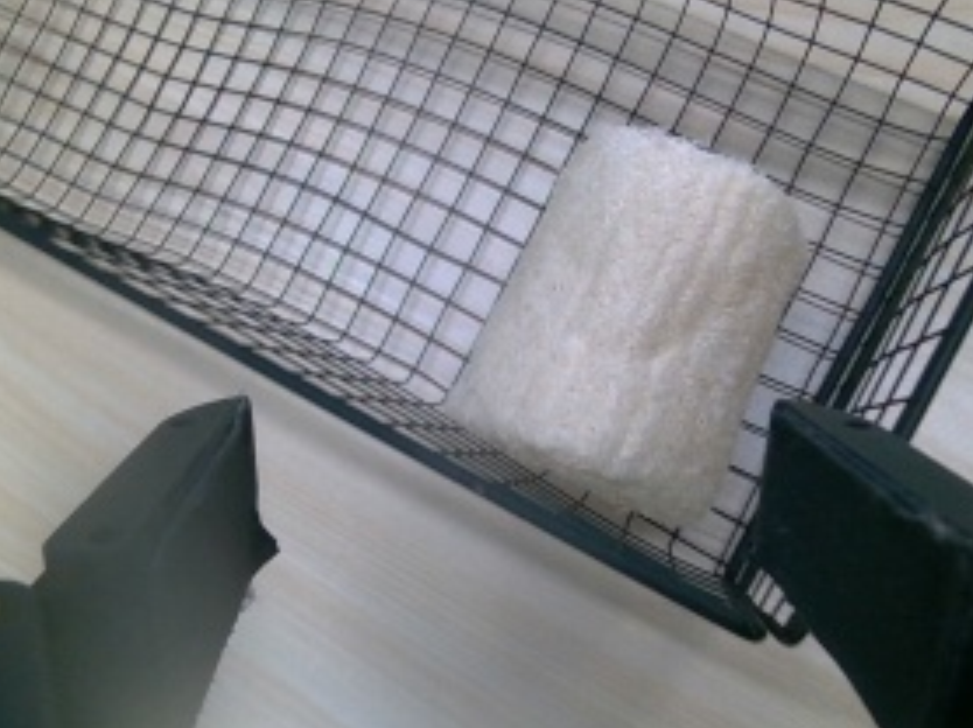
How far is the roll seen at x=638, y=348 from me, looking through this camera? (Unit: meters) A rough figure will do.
Maybe 0.16 m.
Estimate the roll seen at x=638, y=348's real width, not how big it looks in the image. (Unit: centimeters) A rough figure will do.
Around 6 cm, I'd say.
